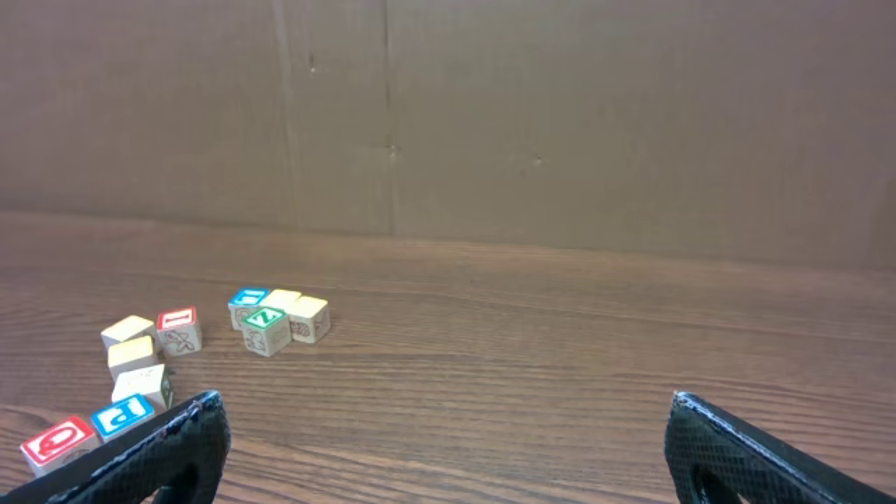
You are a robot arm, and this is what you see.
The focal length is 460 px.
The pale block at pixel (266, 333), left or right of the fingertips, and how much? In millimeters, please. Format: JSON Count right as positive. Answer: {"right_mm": -157}
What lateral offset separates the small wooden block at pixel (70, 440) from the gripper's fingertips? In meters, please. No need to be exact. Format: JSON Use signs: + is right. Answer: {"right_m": -0.24}
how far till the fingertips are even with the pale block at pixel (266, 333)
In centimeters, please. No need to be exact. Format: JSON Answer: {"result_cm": 26}
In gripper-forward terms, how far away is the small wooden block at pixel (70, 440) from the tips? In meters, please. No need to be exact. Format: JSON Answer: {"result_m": 0.13}
